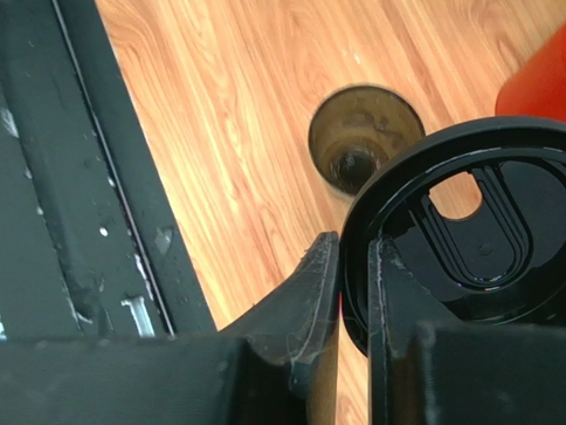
[request] Depth-wise, the surface at (38, 189) or the surface at (271, 316): which comes first? Tell me briefly.
[reply] The surface at (271, 316).
[request] Depth-wise, the surface at (243, 285) or the surface at (292, 420): which comes first? Tell me briefly.
[reply] The surface at (292, 420).
[request] Depth-wise, the surface at (218, 187) or the surface at (466, 290): which comes first? Tell me briefly.
[reply] The surface at (466, 290).
[request] Would you say the surface at (130, 185) sits under 27 cm away from the camera? Reply YES or NO.
[reply] NO
[request] Quick check: how far is the surface at (218, 187) from the surface at (292, 420) in cm? Tell me briefly.
[reply] Looks like 41.6 cm.
[request] What's the spatial distance between the surface at (130, 185) and the surface at (466, 290) in cm? Tell me briefly.
[reply] approx 38.0 cm
